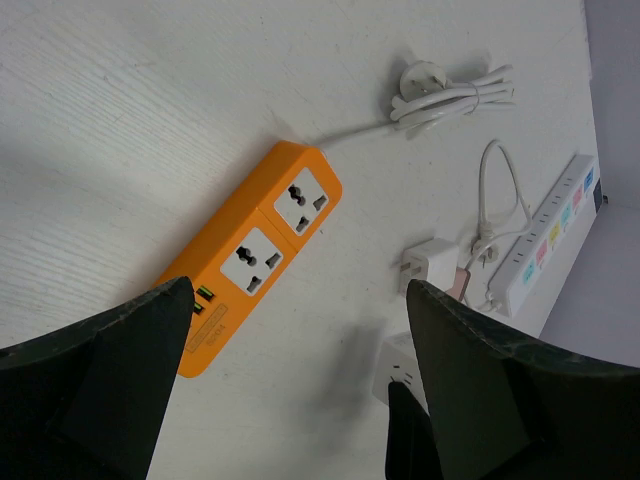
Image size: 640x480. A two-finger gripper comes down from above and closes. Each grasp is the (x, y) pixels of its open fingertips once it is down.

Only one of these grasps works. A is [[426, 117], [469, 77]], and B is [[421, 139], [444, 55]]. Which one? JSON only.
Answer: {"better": "B", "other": "too_narrow"}

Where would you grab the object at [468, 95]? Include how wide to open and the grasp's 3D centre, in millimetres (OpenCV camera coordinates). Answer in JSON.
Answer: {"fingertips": [[429, 135], [461, 57]], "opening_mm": 74, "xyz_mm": [117, -130, 344]}

